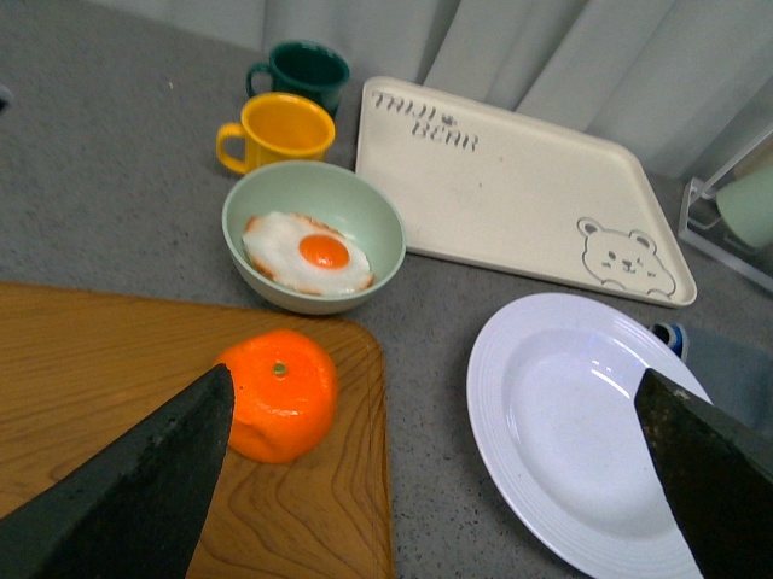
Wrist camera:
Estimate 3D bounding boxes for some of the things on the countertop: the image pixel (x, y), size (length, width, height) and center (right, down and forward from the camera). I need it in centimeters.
1. green bowl: [337, 197]; [13.6, 12.8, 5.3]; [-5.5, -2.9, 37.1] cm

